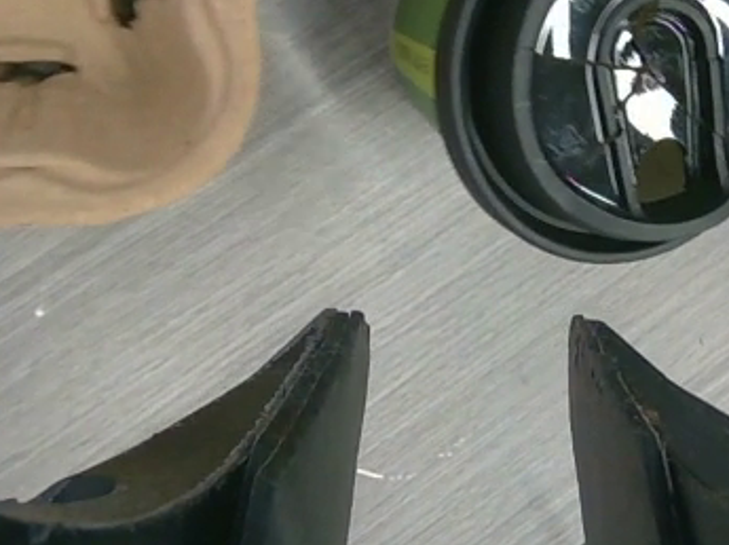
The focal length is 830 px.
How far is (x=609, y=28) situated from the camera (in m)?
0.161

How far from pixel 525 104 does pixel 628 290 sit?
185 mm

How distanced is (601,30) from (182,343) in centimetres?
18.6

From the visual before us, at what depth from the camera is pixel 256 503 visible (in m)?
0.078

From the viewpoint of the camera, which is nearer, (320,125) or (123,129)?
(123,129)

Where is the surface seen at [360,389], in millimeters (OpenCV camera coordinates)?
(0, 20, 145)

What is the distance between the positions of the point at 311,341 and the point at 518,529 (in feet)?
0.840

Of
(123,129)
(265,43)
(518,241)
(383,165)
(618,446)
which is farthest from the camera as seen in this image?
(518,241)

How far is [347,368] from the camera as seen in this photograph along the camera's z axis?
0.130 m

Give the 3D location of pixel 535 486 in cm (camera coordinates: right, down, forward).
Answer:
(7.2, 9.0, 34.8)

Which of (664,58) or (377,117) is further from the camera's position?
(377,117)

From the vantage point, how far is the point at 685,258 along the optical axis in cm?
32.7

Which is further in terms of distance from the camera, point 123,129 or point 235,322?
point 235,322

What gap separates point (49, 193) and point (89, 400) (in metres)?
0.118

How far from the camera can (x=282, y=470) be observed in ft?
0.288

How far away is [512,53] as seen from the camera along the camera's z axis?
0.158 meters

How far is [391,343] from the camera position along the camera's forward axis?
31.1cm

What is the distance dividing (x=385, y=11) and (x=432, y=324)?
11.4cm

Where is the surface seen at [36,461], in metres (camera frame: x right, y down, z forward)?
(-0.108, 0.063, 0.298)

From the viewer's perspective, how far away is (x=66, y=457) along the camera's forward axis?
0.982 ft

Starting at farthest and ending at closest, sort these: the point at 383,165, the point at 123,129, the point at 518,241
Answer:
1. the point at 518,241
2. the point at 383,165
3. the point at 123,129

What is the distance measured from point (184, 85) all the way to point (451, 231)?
0.125m

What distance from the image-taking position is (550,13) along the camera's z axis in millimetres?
156
